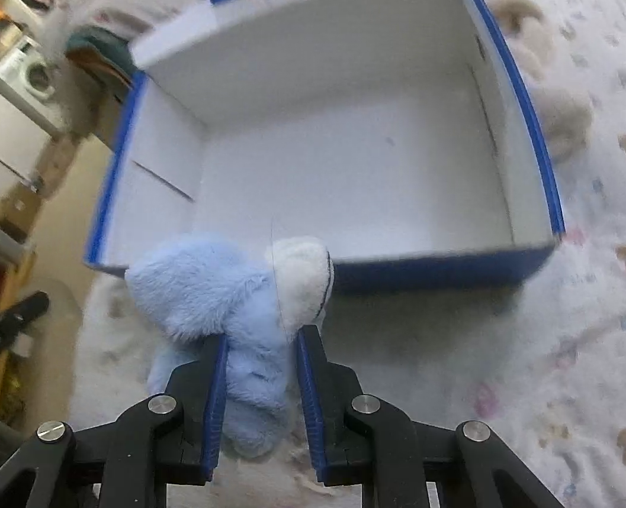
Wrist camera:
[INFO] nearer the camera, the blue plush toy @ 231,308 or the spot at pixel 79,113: The blue plush toy @ 231,308.
